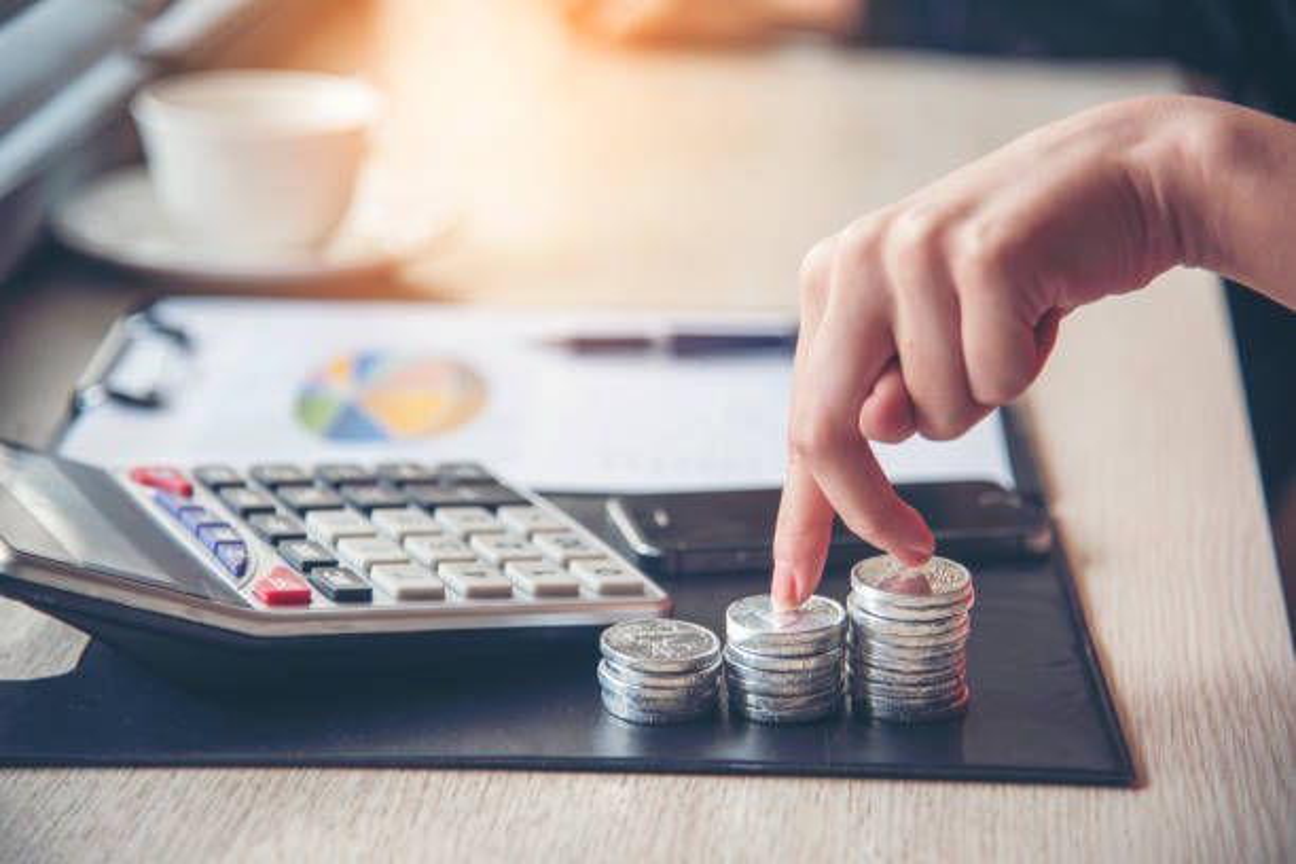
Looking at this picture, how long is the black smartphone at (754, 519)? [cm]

11.9

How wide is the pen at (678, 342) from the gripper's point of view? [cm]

0.8

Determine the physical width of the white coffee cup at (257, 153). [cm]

7.7

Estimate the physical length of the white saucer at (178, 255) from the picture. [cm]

13.8

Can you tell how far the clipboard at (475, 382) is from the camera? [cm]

92.0

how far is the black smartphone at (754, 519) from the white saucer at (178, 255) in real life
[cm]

30.4

